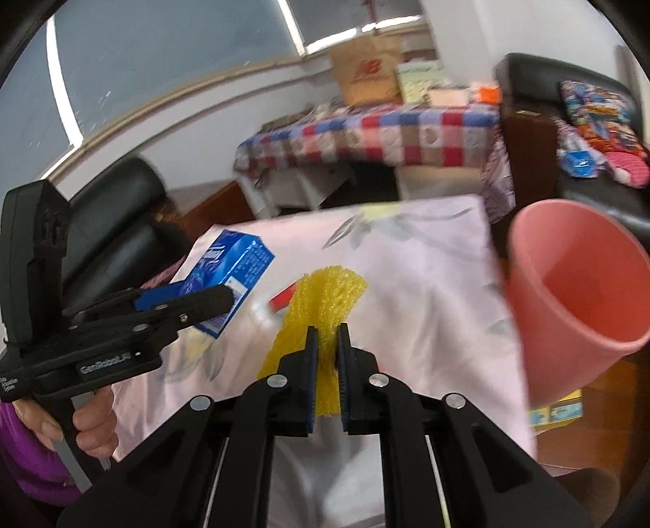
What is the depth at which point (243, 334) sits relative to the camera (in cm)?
27.4

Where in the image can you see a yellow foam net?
[320,305]

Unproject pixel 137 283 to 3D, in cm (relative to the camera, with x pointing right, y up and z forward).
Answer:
(-70.3, -5.8, 73.9)

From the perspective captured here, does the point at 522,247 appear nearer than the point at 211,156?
Yes

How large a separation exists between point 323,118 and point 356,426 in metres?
1.201

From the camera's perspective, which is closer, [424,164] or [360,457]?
[360,457]

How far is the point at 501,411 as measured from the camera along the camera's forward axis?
125 mm

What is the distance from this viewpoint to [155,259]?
785 millimetres

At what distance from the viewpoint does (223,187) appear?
1.762 feet

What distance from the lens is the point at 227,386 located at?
0.735ft

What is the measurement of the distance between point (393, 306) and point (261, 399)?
0.637ft

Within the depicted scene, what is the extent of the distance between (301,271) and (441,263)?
0.173 meters

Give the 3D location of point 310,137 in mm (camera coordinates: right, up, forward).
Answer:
(-68, 561, 978)

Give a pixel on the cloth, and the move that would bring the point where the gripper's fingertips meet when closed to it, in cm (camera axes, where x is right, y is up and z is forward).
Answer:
(427, 284), offset (10.2, 1.9, 11.2)

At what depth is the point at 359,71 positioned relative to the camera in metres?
0.948

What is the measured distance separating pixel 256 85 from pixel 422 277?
154.9 centimetres

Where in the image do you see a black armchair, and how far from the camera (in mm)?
[117, 228], 686 mm

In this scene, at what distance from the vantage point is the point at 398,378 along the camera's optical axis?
18.4cm

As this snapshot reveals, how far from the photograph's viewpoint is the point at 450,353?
0.179 meters

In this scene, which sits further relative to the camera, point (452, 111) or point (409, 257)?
point (452, 111)
